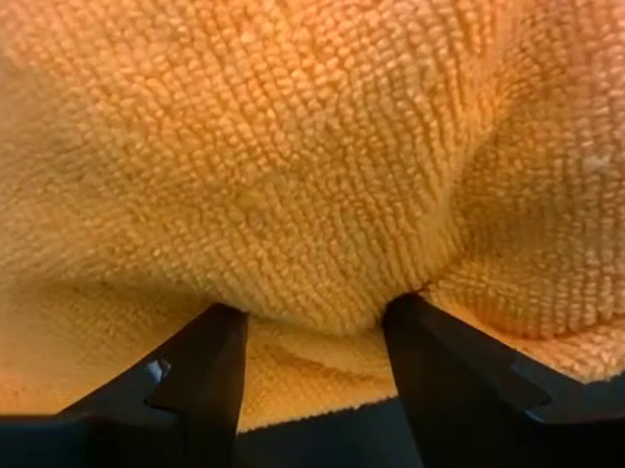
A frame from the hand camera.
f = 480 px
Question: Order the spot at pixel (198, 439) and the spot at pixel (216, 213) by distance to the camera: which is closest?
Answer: spot at pixel (198, 439)

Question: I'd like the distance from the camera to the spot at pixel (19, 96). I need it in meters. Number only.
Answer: 0.075

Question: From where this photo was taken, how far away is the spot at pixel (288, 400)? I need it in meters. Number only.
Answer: 0.114

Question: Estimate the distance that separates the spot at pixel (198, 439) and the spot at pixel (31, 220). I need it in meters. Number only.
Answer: 0.052

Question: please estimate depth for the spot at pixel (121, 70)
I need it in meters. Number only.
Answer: 0.073

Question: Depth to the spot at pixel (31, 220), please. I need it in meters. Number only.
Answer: 0.085

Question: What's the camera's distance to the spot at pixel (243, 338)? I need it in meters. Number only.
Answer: 0.094

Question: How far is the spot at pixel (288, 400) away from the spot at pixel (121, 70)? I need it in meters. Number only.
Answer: 0.080

